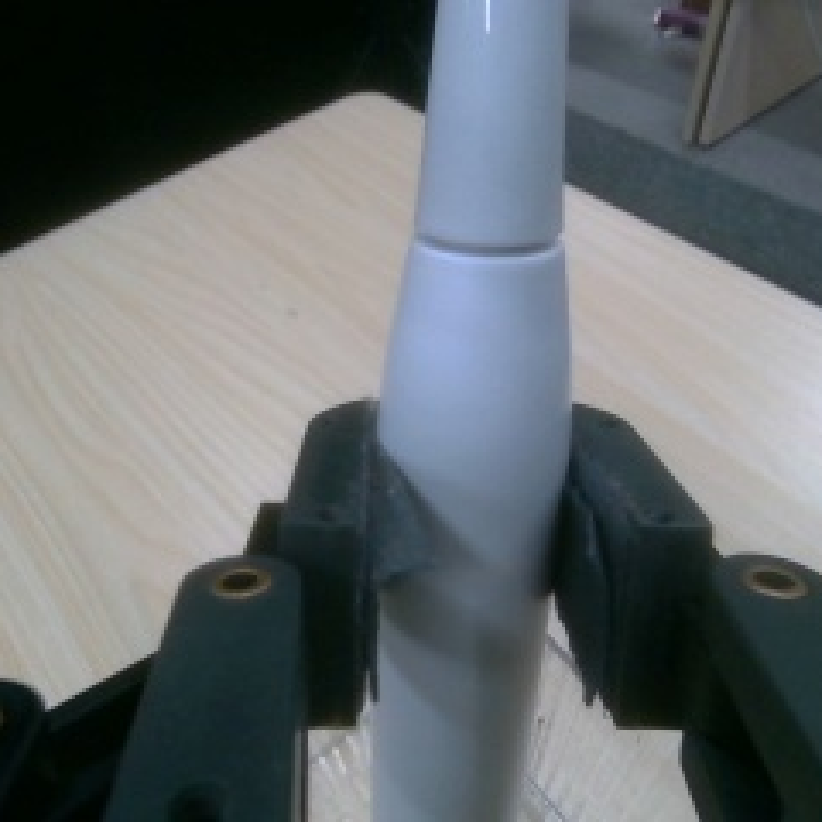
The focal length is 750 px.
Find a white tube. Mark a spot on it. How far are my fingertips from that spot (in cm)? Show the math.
Where the fingertips would meet: at (451, 453), depth ≈ 11.2 cm
White tube: at (477, 368), depth ≈ 8.2 cm
Ahead = object depth − fingertip depth = 8.2 − 11.2 = -3.0 cm
Right of the fingertips ≈ 0.0 cm
Down from the fingertips ≈ -1.1 cm
Straight-line distance = √(ahead² + right² + down²) = √((-3.0)² + 0.0² + (-1.1)²) = 3.2 cm
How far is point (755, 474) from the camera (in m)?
0.33
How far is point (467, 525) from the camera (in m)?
0.09
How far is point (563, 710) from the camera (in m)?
0.27
